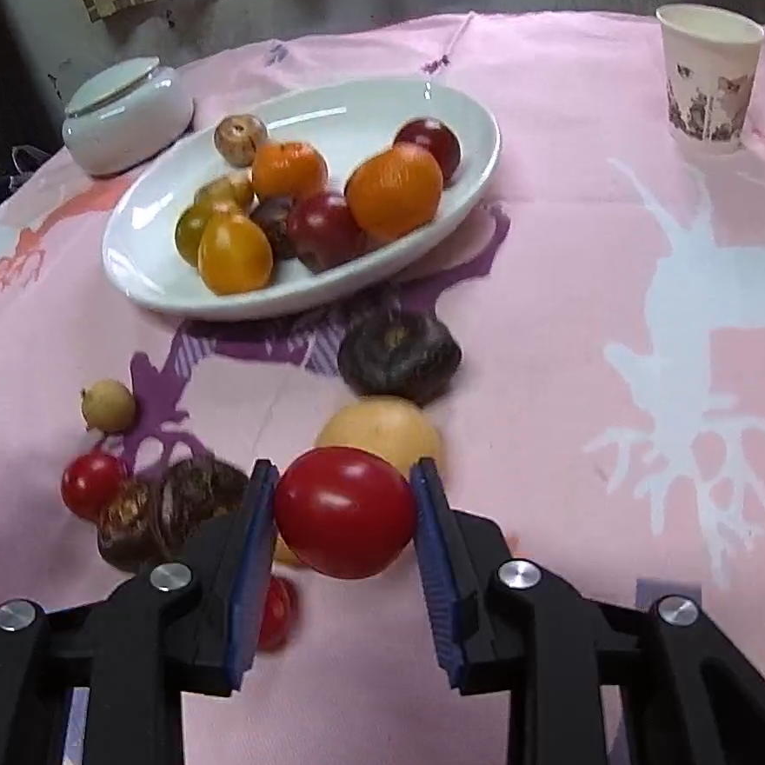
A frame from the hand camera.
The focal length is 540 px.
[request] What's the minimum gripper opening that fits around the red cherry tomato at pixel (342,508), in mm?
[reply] 29 mm
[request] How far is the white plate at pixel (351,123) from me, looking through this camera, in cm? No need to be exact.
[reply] 38 cm
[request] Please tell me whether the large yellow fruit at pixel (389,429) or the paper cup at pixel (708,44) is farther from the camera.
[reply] The paper cup
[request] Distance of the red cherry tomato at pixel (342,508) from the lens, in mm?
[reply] 99 mm
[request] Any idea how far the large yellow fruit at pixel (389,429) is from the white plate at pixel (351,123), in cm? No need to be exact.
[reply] 28 cm
